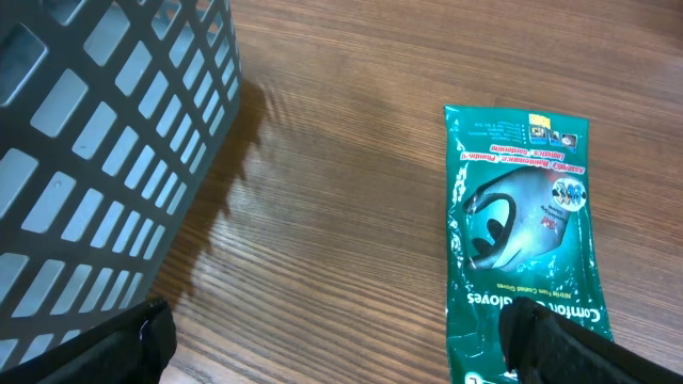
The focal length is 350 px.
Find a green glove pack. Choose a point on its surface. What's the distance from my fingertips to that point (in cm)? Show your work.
Where the fingertips would meet: pixel (338, 316), depth ≈ 9.5 cm
Green glove pack: pixel (520, 228), depth ≈ 30.1 cm
Ahead = object depth - fingertip depth = 30.1 - 9.5 = 20.6 cm
Right of the fingertips ≈ 15.6 cm
Down from the fingertips ≈ -0.3 cm
Straight-line distance = sqrt(ahead^2 + right^2 + down^2) = sqrt(20.6^2 + 15.6^2 + (-0.3)^2) = 25.8 cm
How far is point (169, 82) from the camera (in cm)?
20.5
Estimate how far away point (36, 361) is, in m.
0.061
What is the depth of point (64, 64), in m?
0.133
